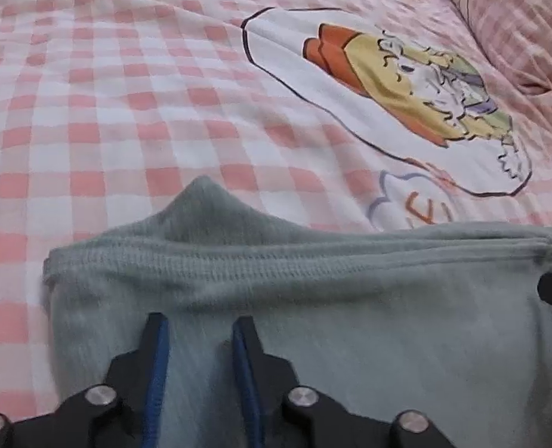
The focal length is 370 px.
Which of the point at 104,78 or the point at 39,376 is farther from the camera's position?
the point at 104,78

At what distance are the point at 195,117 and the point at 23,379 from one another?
163 mm

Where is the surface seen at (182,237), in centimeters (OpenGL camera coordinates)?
(-3.6, -0.5, -13.7)

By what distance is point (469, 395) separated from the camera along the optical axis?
14.3cm

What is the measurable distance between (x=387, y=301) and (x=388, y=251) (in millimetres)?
24

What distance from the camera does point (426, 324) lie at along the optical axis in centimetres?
15.2

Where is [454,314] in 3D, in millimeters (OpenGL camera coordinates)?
(88, -42, -159)

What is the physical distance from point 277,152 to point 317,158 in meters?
0.03

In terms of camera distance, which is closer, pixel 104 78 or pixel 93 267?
pixel 93 267

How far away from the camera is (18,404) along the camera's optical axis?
0.306ft

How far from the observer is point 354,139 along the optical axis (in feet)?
0.77

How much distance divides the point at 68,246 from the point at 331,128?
0.575 ft

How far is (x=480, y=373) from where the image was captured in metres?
0.15

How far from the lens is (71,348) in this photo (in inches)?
3.98

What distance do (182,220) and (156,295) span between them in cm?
3.2

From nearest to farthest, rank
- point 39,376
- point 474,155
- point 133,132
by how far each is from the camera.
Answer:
point 39,376 → point 133,132 → point 474,155

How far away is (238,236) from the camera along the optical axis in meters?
0.14

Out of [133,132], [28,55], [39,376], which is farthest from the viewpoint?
[28,55]

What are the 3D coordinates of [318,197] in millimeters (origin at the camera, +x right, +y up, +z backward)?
(23, 14, -195)

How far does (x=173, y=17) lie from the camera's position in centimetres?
27.8

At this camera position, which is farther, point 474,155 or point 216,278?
point 474,155

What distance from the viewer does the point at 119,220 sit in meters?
0.15

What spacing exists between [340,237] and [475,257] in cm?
8.6
